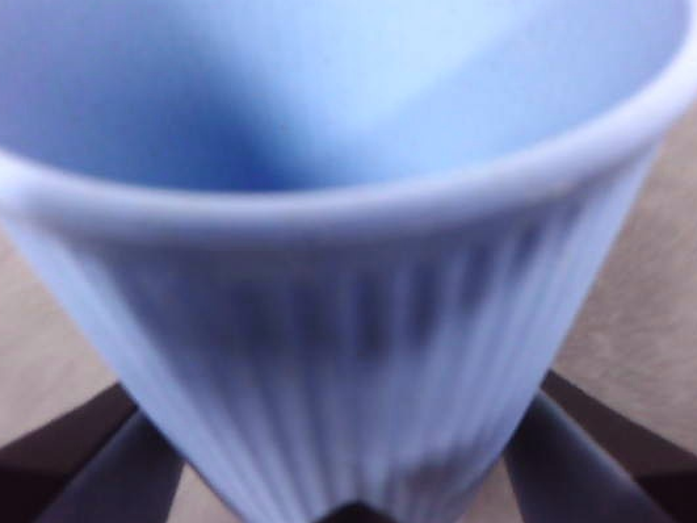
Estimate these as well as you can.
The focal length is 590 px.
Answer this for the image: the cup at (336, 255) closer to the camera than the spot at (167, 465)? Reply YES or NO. YES
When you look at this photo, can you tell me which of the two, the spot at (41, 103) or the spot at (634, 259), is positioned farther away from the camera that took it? It's the spot at (634, 259).
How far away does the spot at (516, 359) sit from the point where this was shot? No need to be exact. Roughly 7 centimetres from the viewpoint.
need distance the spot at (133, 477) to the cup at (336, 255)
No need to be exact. Close to 7 centimetres.
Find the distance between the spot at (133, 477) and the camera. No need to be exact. It's 10 centimetres away.
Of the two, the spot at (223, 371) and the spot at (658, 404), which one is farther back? The spot at (658, 404) is further away.
